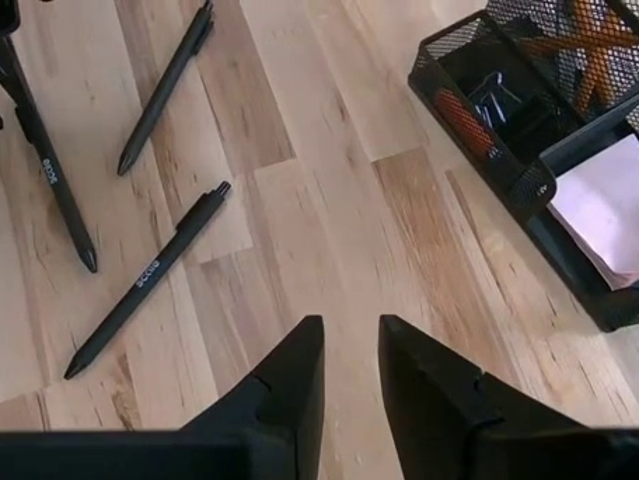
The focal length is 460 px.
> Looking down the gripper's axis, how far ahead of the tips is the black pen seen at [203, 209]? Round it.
0.17 metres
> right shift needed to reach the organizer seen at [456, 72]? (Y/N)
Y
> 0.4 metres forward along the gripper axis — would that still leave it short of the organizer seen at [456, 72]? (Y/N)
N
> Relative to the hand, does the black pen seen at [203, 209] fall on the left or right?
left
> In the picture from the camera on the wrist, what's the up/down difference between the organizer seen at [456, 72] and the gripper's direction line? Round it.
0.06 metres up
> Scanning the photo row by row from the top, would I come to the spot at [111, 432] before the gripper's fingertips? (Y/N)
N
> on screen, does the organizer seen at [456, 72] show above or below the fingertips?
above
